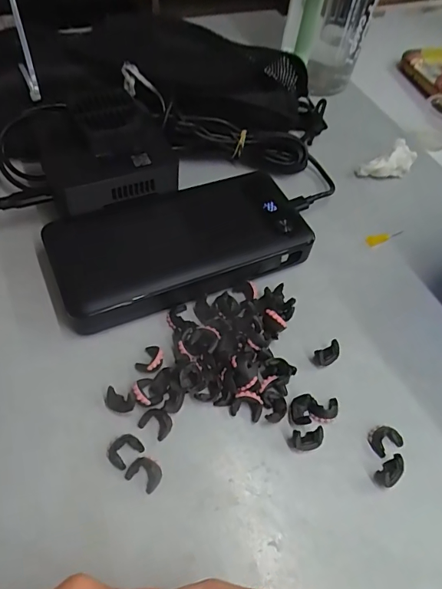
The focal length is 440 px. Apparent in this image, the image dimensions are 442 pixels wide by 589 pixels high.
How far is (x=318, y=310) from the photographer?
270mm

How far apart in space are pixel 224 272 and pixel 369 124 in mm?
252

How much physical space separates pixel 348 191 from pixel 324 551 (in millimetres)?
249

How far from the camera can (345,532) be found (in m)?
0.20

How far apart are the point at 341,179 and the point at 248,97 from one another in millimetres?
97

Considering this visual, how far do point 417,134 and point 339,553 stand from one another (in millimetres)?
361

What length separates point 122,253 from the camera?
1.000 ft

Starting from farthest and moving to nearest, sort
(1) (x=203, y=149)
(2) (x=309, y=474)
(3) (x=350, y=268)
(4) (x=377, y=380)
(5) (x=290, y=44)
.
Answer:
(5) (x=290, y=44), (1) (x=203, y=149), (3) (x=350, y=268), (4) (x=377, y=380), (2) (x=309, y=474)

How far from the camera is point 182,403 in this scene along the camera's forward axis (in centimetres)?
22.7

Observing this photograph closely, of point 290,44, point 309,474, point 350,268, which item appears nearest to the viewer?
point 309,474

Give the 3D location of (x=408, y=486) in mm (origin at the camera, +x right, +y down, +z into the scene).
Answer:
(92, 95, 217)

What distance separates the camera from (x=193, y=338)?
0.782ft

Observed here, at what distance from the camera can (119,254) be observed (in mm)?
304

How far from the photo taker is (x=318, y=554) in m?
0.20

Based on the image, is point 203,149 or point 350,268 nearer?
point 350,268

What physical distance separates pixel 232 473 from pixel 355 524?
0.202ft

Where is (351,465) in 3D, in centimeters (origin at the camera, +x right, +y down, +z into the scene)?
(6.5, 8.6, 22.2)

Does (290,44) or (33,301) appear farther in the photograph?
(290,44)

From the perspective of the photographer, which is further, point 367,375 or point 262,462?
point 367,375

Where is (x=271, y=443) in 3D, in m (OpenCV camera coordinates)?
(0.025, 0.076, 0.223)

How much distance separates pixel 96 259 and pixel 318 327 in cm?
15.2

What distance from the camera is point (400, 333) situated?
27.1 cm

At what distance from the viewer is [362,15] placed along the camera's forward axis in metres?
0.36
